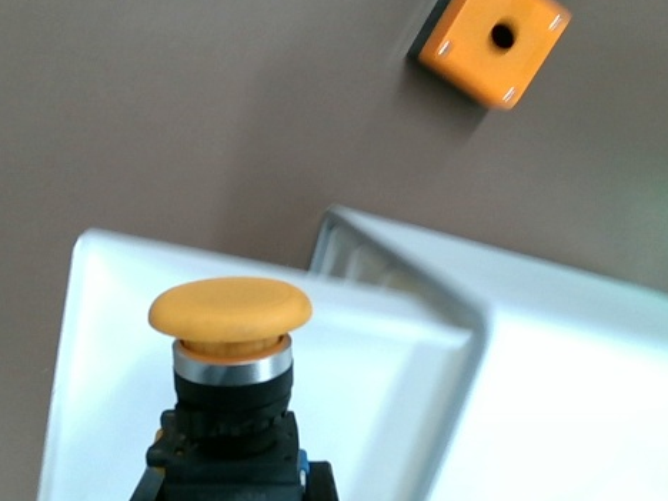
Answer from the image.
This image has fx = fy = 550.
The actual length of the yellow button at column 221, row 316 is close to 3.7 cm.
